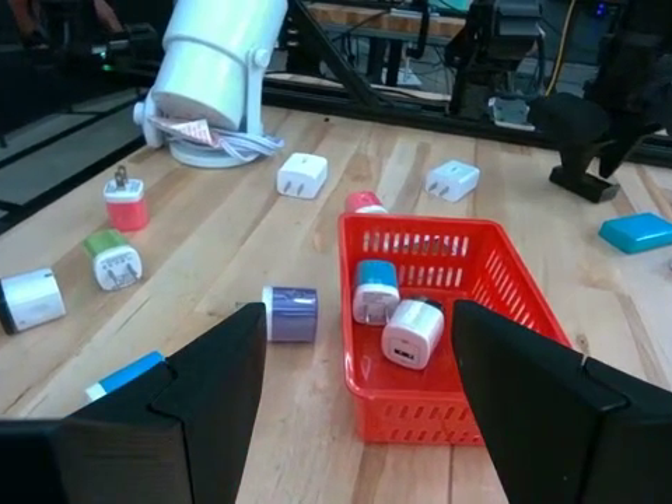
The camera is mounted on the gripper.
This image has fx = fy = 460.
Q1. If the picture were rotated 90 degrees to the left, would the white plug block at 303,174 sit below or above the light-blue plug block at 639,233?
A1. below

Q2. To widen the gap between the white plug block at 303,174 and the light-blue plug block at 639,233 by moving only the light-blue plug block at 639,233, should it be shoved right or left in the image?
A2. right

